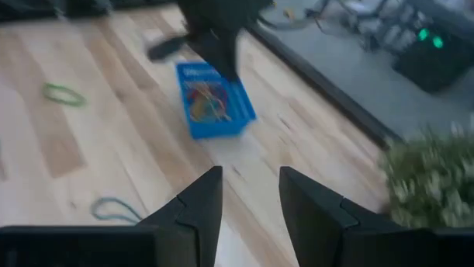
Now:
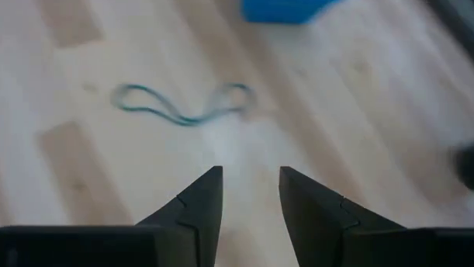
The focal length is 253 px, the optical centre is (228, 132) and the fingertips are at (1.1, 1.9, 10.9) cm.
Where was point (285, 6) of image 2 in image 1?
[217, 127]
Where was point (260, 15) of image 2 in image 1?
[202, 133]
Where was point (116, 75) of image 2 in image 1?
[95, 191]
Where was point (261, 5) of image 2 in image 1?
[201, 129]
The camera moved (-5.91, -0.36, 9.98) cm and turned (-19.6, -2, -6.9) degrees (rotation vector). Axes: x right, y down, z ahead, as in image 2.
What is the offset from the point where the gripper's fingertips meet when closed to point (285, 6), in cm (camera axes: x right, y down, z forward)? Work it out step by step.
In image 1: (217, 127)
Lens distortion: small
Corrected for the turn = (217, 127) rotated by (19.6, 2, 6.9) degrees = (232, 36)
Shift in x = 232 - 285 = -53 px
Pixels from centre = 232 - 228 = 4 px
Depth = (focal length * move right - pixels from centre * move ahead) / shift = (253 * (-5.91) - 4 * 9.98) / (-53) = (-1495.23 - 39.92) / (-53) = -1535.15 / (-53) = 29.0 cm
Right of the camera = (x - centre x) * depth / focal length = (285 - 228) * 29.0 / 253 = 6.5 cm
Down from the camera = (y - centre y) * depth / focal length = (6 - 132) * 29.0 / 253 = -14.4 cm
Offset = (right, down, depth) - fingertips = (6.5, -14.4, 29.0) - (1.1, 1.9, 10.9) = (5.4, -16.3, 18.1) cm
Between the fingers? no
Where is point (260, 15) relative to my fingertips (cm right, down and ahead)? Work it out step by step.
In image 1: (202, 133)
Lens distortion: small
Corrected for the turn = (202, 133) rotated by (19.6, 2, 6.9) degrees = (215, 41)
Shift in x = 215 - 260 = -45 px
Pixels from centre = 215 - 228 = -13 px
Depth = (focal length * move right - pixels from centre * move ahead) / shift = (253 * (-5.91) - (-13) * 9.98) / (-45) = (-1495.23 - (-129.74)) / (-45) = -1365.49 / (-45) = 30.3 cm
Right of the camera = (x - centre x) * depth / focal length = (260 - 228) * 30.3 / 253 = 3.8 cm
Down from the camera = (y - centre y) * depth / focal length = (15 - 132) * 30.3 / 253 = -14.0 cm
Offset = (right, down, depth) - fingertips = (3.8, -14.0, 30.3) - (1.1, 1.9, 10.9) = (2.7, -15.9, 19.4) cm
Between the fingers? no
